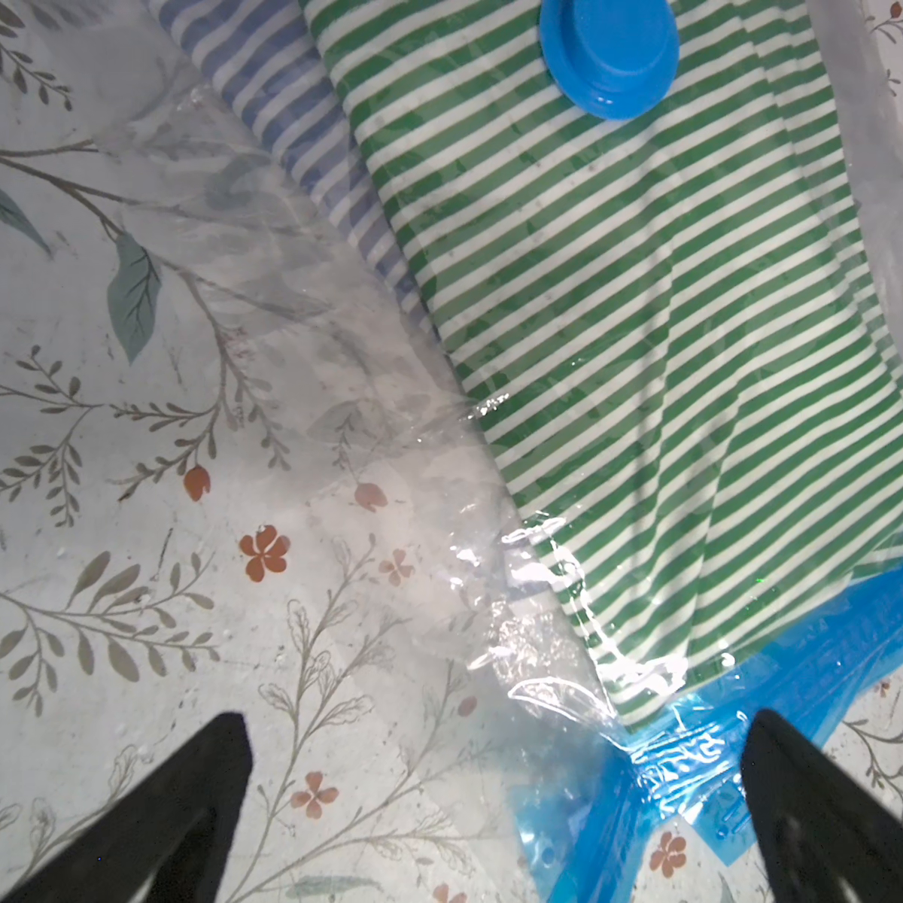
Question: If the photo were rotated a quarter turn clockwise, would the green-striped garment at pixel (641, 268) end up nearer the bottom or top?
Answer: Bottom.

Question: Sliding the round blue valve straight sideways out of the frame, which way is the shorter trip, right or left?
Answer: Right.

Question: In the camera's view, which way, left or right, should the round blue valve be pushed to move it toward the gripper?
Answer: Left.

